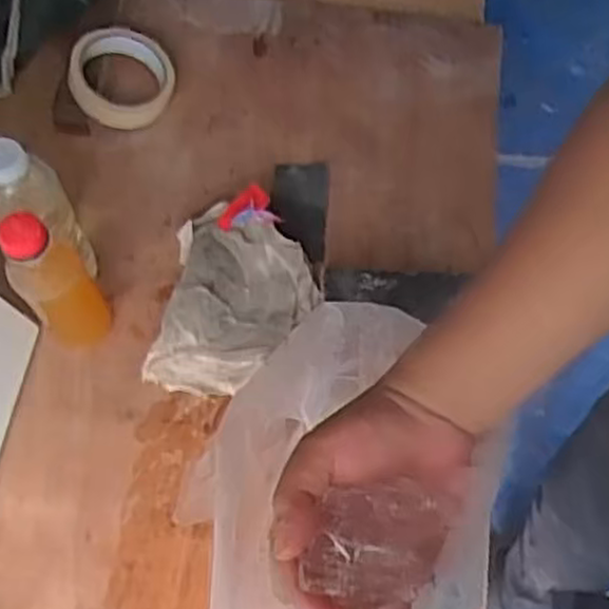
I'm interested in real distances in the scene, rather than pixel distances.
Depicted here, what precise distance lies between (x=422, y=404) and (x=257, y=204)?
0.323 metres

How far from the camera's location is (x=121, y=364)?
2.264 feet

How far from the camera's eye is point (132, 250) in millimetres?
729

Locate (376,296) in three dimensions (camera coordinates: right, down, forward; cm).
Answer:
(6.2, -0.8, 69.2)

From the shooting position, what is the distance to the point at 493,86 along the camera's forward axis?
789mm

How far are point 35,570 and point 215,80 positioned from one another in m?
0.475

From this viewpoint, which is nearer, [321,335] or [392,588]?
[392,588]

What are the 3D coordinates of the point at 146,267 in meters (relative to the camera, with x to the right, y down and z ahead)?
(-0.141, -0.034, 0.725)

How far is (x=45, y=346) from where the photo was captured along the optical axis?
2.242ft

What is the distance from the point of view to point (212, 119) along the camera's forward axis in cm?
78.3

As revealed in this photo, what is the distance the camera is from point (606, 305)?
412 millimetres

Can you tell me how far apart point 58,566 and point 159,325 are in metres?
0.202

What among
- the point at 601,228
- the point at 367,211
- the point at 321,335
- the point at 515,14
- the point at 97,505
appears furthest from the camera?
the point at 515,14

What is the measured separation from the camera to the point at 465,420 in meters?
0.443

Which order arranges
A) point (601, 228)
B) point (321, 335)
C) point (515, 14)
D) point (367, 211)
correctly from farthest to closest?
point (515, 14), point (367, 211), point (321, 335), point (601, 228)

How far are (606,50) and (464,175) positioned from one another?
98.2 cm

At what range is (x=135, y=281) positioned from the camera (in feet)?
2.347

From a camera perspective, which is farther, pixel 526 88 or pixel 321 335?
pixel 526 88

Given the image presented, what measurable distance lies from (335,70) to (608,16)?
3.134 ft

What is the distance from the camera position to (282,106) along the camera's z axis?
0.792 metres

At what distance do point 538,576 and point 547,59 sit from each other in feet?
3.133

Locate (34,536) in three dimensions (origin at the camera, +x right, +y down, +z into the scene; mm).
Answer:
(-206, 177, 629)

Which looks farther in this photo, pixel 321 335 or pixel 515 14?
pixel 515 14
